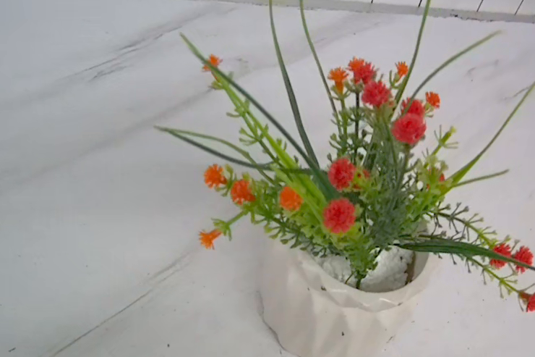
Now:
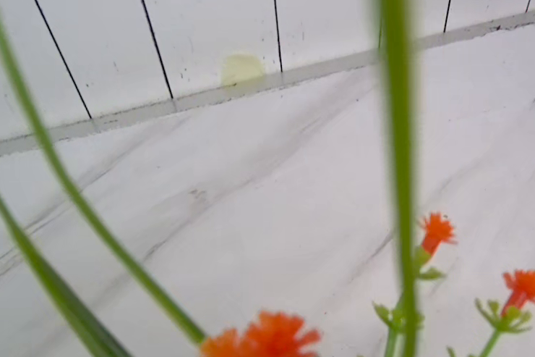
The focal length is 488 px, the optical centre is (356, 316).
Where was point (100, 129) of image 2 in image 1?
out of view
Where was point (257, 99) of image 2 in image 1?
[286, 11]
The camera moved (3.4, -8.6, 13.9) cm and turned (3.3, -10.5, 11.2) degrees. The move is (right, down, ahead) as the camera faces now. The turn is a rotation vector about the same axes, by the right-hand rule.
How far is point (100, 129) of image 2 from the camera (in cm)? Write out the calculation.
In image 1: out of view, so can't triangulate
Depth ≈ 27.7 cm
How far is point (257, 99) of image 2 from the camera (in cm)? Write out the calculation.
In image 1: (286, 11)
Lens distortion: small, but non-square pixels can throw off triangulation
Depth ≈ 29.3 cm
